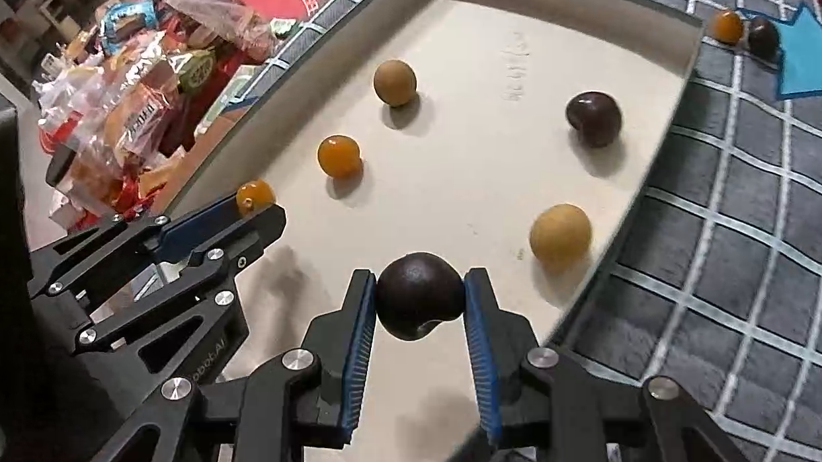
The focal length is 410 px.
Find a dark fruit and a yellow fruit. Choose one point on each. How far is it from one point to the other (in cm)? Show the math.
Dark fruit: at (420, 295), depth: about 11.0 cm
Yellow fruit: at (560, 238), depth: about 15.3 cm
Difference across the image: about 5.6 cm
Depth difference = 15.3 - 11.0 = 4.3 cm
Straight-line distance = sqrt(difference across the image^2 + depth difference^2) = sqrt(5.6^2 + 4.3^2) = 7.1 cm
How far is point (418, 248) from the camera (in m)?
0.192
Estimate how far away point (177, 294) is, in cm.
12.1
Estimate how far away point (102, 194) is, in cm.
54.3
